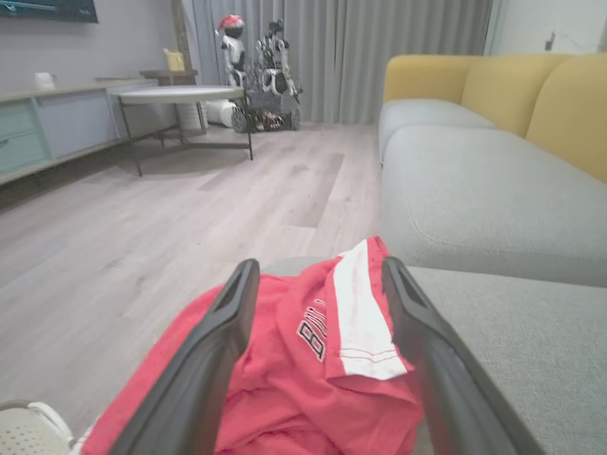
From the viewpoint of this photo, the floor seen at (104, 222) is 1.398m away.
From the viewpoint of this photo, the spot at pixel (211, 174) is 1.980m away.
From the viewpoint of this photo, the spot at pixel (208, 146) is 2.281m away.
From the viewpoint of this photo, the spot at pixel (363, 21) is 3.191m away.
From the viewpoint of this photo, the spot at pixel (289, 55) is 3.464m away.
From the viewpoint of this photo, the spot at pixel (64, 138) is 1.778m away.
